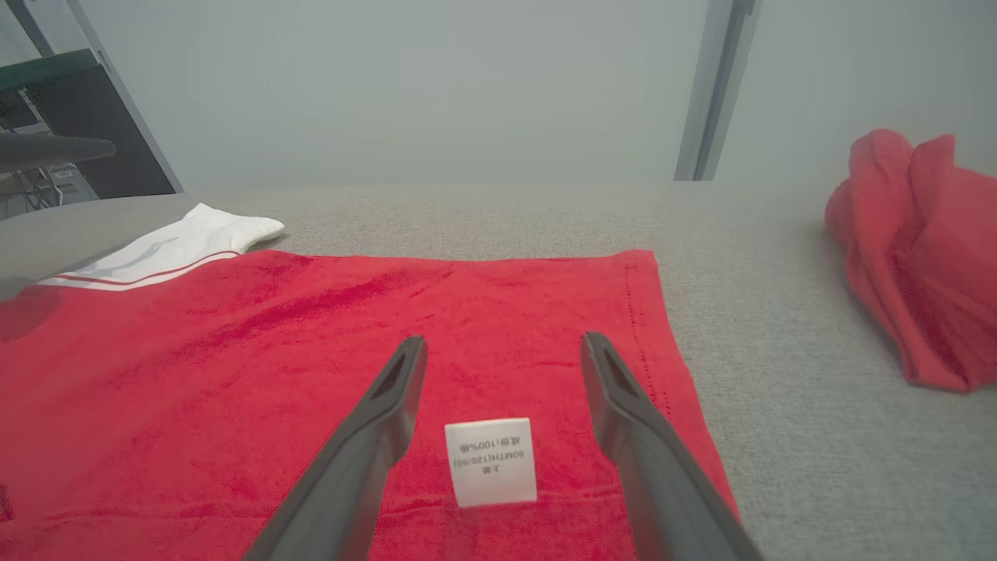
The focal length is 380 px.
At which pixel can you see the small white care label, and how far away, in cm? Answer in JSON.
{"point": [491, 462], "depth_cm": 11.6}
